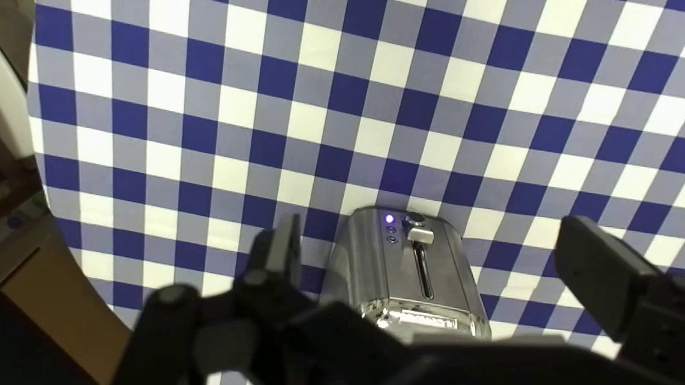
the round knob @ (414, 220) z-depth: 524 millimeters
measured depth of the surface at (365, 206): 574 millimeters
the surface at (249, 361) distance from lens: 117 millimeters
which farther the surface at (229, 266) vs the surface at (390, 289): the surface at (229, 266)
depth order the surface at (668, 280) vs the surface at (427, 4) - farther: the surface at (427, 4)
depth reading for the surface at (495, 75): 500 millimeters
